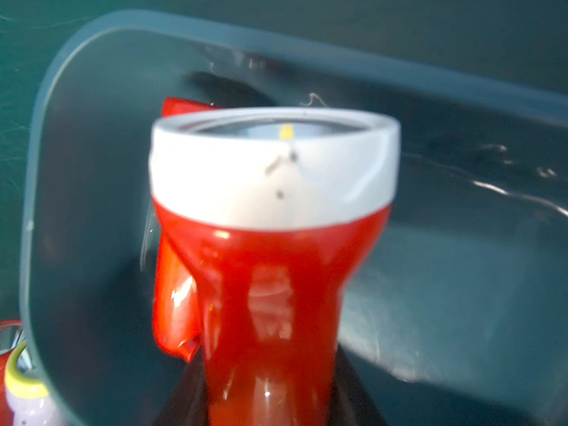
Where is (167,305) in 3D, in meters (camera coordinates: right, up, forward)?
(-0.056, -0.041, 0.122)

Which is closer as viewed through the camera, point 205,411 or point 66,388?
point 205,411

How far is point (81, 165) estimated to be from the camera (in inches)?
4.27

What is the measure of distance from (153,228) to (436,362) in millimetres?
170

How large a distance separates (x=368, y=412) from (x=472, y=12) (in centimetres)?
14.0

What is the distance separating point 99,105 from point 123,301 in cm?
10.2

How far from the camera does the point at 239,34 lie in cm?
7.7

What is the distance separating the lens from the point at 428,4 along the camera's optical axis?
0.385ft

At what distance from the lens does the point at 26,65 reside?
0.17 meters

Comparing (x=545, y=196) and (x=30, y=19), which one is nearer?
(x=545, y=196)

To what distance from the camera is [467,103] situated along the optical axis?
0.233 feet

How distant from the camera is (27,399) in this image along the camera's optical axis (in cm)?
15.5

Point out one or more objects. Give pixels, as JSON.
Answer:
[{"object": "white head ring", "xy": [268, 186]}]

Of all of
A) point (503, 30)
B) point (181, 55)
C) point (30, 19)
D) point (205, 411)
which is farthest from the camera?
point (30, 19)

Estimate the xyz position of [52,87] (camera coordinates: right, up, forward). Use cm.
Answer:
(-8.3, 4.2, 8.7)

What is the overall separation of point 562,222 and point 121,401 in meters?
0.20

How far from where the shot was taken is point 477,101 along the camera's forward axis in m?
0.07

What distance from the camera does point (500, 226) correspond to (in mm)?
125
